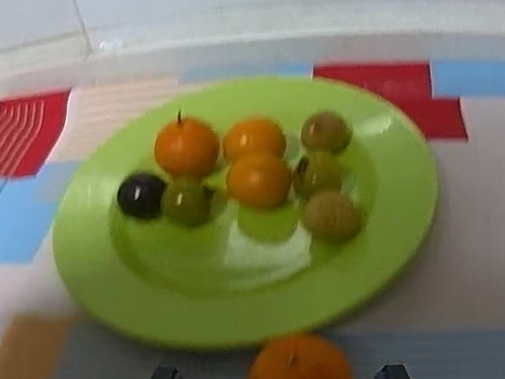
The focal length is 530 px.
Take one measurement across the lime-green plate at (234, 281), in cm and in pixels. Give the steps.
True size ≈ 21.2 cm
Edge pixels: (57, 262), (434, 161)
Apparent size = √((434 - 57)² + (262 - 161)²) = 390 px
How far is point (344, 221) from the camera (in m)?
0.254
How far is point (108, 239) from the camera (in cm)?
28.3
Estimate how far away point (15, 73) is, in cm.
41.3
